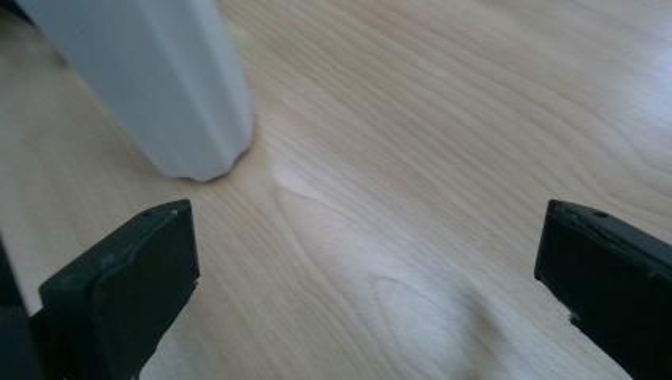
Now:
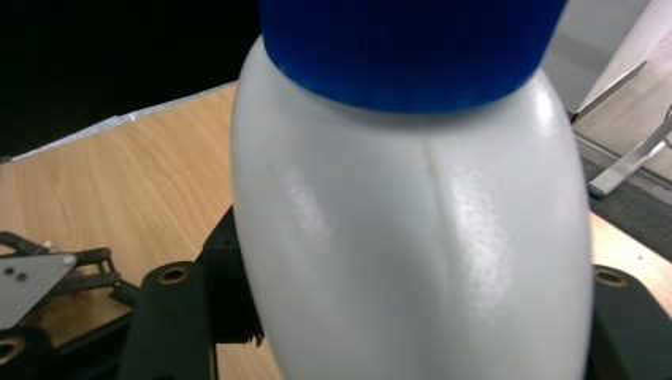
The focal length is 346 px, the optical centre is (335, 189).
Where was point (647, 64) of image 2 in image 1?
out of view
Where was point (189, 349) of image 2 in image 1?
on the gripper
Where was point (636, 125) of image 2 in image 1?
out of view
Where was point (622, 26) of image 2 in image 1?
out of view
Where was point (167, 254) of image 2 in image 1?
out of view
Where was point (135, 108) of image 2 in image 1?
out of view
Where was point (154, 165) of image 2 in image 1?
out of view
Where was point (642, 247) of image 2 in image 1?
out of view
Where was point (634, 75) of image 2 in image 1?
out of view
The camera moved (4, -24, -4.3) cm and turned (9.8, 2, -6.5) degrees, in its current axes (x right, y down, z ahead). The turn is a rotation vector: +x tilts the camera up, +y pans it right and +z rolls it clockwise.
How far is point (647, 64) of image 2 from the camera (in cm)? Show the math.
In image 1: out of view, so can't triangulate
Depth by eye ≈ 188.5 cm
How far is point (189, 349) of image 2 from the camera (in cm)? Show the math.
In image 1: it moves with the camera, so can't triangulate
Depth by eye ≈ 5.5 cm
